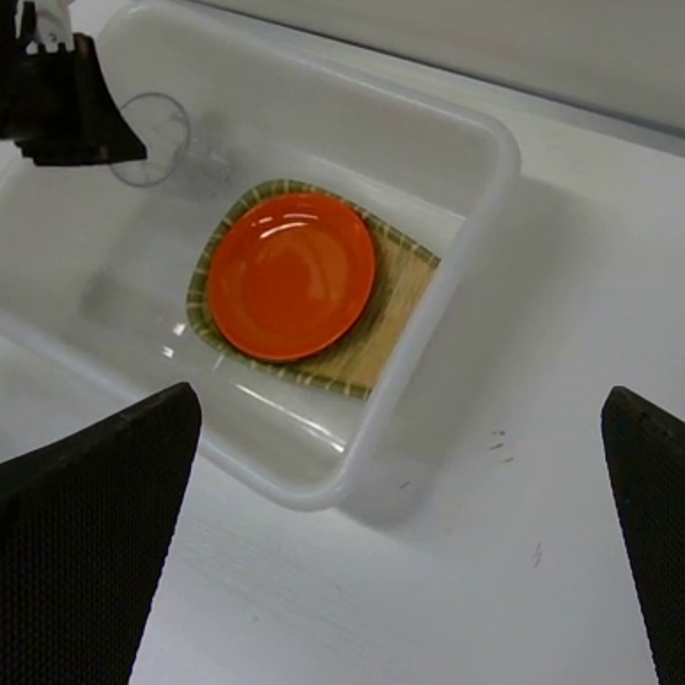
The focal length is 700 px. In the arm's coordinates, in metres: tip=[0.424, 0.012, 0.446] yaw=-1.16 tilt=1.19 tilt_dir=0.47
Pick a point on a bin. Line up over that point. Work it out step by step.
Bin: at (491, 192)
Spot straight below the gripper: (501, 500)
Error right in the picture ≈ 0.004 m
Error up in the picture ≈ 0.212 m
Picture right, in the arm's axes = (cos(yaw), sin(yaw)) = (cos(-1.16), sin(-1.16)) = (0.399, -0.917)
Picture up, in the arm's axes = (-sin(yaw), cos(yaw)) = (0.917, 0.399)
Move = error right × picture right + error up × picture up = 0.004 × (0.399, -0.917) + 0.212 × (0.917, 0.399) = (0.196, 0.081) m
New position = tip + move = (0.424, 0.012) + (0.196, 0.081) = (0.620, 0.093) m
Distance to move = √(0.196² + 0.081²) = 0.212 m
Lined up already (within 0.02 m)? 0.212 ≥ 0.02, so no
